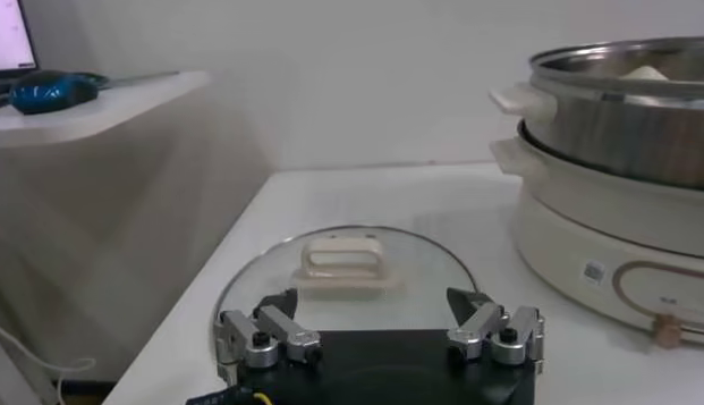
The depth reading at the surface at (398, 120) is 70.2 cm.
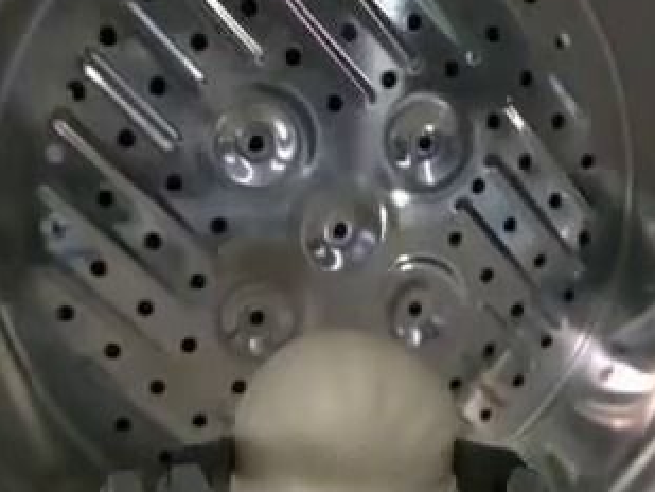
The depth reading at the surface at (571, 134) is 31.5 cm.
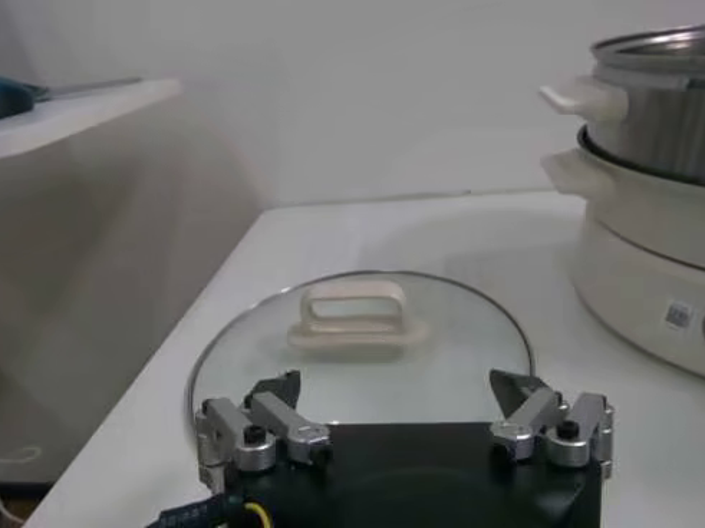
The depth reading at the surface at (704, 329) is 31.1 cm.
